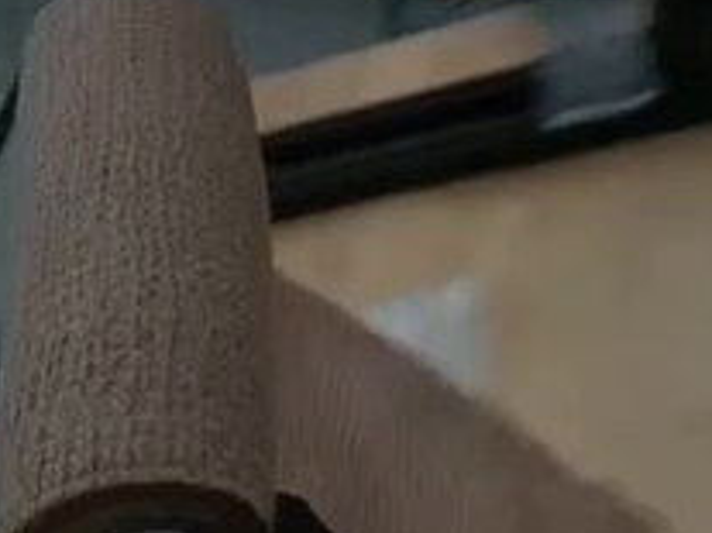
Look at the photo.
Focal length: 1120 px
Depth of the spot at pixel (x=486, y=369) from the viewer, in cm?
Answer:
About 51.4cm.
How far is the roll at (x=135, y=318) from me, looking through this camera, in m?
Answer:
About 0.102m.
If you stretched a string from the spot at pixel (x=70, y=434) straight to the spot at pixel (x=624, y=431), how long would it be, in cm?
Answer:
About 39.9cm.
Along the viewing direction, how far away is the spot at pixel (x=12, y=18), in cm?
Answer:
About 349.9cm.
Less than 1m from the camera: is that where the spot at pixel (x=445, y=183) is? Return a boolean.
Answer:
True
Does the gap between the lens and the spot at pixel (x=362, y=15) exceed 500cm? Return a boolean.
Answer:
False
